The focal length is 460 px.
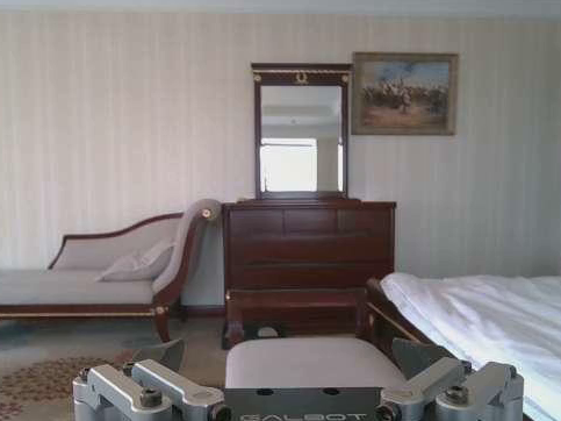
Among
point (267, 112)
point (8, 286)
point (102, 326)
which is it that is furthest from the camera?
point (267, 112)

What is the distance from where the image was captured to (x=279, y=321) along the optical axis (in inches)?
117.88

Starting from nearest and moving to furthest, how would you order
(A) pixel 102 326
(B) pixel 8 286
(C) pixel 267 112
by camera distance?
(B) pixel 8 286 < (A) pixel 102 326 < (C) pixel 267 112

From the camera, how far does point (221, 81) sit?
346.0 cm

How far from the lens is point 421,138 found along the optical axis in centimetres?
362.0

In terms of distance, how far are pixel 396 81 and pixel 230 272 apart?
1.92 m

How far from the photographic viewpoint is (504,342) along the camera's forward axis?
84.9cm

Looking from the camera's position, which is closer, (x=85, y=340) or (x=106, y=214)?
(x=85, y=340)

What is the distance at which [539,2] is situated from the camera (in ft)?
12.03

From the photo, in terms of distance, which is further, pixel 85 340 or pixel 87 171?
pixel 87 171

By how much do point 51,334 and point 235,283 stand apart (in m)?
1.26

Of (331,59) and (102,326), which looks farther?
(331,59)

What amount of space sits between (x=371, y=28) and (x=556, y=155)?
176.9 centimetres

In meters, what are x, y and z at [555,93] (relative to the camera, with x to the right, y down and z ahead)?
(2.139, -0.903, 3.696)

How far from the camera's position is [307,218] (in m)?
3.05

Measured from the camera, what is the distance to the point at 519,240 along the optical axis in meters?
3.70

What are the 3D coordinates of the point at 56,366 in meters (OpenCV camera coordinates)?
(-1.206, 0.840, 2.364)

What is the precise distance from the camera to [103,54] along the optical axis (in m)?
3.37

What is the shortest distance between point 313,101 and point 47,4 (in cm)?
203.4

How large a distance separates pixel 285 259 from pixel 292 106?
1.18 meters

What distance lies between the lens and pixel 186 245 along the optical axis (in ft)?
8.91

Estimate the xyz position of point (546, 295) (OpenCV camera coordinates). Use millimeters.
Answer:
(738, 238, 1279)

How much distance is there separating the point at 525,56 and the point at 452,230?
1445mm
